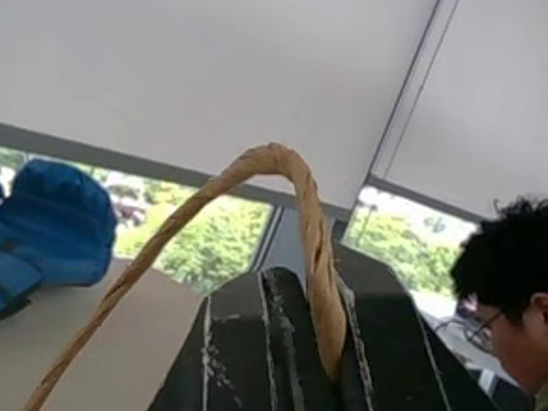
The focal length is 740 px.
From the camera, how far is the point at (378, 274)? Answer in centimeters.
Answer: The camera is 7.9 cm from the point at (378, 274).
What's the z-distance of the point at (196, 92) from the camera? Answer in centimeters.
Answer: I'd estimate 107.9 cm.
Which is nearest the camera out of the point at (314, 248) and the point at (100, 258)?
Answer: Pretty sure it's the point at (314, 248).
How much is the distance from the point at (342, 293) to the point at (314, 248)? Answer in centimeters.
Answer: Approximately 0.8 cm.
